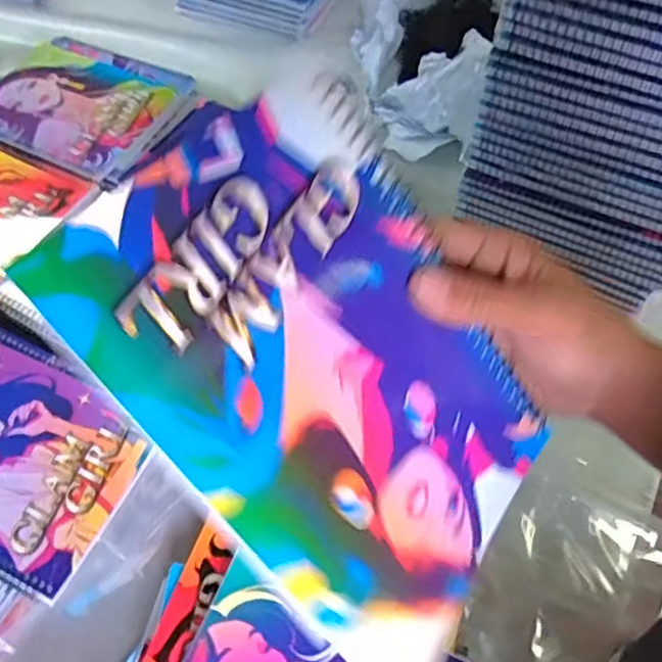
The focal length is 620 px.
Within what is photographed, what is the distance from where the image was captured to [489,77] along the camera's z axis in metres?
0.489

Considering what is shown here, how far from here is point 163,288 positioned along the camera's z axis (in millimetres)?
187

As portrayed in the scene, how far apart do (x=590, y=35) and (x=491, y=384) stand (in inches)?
11.15

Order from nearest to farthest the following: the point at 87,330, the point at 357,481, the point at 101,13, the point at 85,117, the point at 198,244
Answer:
the point at 87,330, the point at 198,244, the point at 357,481, the point at 85,117, the point at 101,13

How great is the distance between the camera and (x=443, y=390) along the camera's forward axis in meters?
0.261

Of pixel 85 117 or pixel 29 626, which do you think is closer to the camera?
pixel 29 626

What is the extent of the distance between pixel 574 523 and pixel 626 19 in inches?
14.45

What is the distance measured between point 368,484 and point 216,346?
0.078 meters

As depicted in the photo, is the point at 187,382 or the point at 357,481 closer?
the point at 187,382

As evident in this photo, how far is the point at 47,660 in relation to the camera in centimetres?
44.7

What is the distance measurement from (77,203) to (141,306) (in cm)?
49.1

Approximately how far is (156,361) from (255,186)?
7.6cm

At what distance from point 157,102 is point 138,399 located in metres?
0.584

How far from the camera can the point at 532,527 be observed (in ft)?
1.659

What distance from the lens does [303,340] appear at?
221 mm

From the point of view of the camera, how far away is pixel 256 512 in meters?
0.187

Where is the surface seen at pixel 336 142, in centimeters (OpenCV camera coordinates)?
(0.2, -7.2, 24.3)

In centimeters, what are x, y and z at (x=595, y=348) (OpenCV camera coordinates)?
(10.4, 0.7, 25.0)

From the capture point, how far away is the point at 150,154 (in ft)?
2.142

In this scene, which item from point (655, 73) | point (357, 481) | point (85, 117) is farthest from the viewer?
point (85, 117)

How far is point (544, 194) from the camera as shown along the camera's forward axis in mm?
543

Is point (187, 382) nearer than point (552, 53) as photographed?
Yes

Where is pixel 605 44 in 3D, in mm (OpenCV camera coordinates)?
(181, -189, 430)
